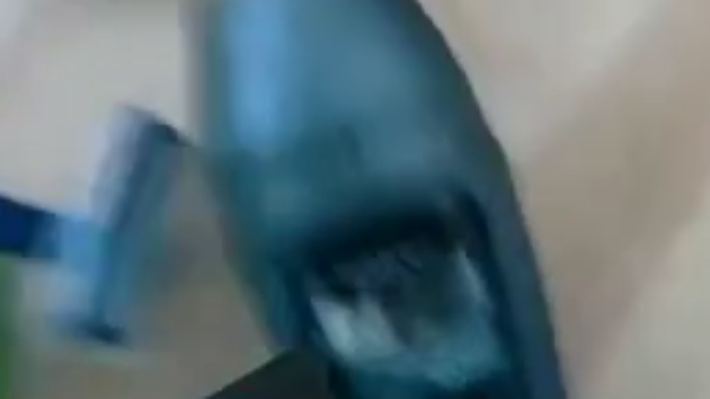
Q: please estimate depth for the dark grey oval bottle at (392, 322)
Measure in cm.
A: About 13.1 centimetres.
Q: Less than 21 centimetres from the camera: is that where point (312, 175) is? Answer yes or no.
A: yes
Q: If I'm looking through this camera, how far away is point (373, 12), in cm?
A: Somewhere near 13.7 centimetres.
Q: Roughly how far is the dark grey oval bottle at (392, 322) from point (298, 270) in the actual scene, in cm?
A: Just about 1.6 centimetres.
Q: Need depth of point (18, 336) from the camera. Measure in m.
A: Approximately 0.166 metres.
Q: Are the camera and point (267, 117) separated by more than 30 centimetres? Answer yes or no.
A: no
